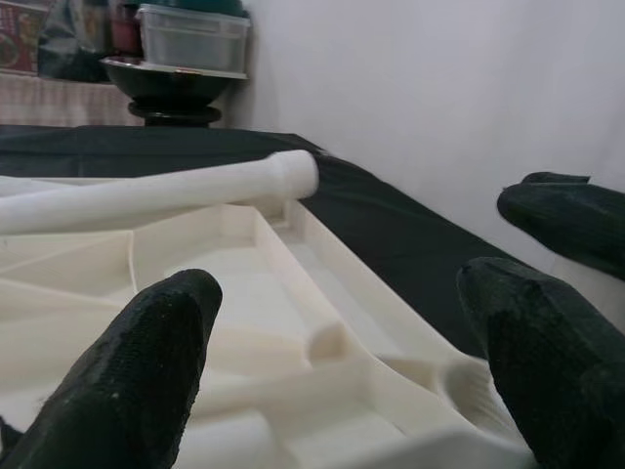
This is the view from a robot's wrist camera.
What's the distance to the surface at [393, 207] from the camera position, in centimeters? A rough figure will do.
58 cm or so.
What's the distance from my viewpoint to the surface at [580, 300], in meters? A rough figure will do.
Close to 0.07 m.
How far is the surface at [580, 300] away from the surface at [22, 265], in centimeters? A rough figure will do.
The distance is about 30 cm.
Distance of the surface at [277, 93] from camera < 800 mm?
no
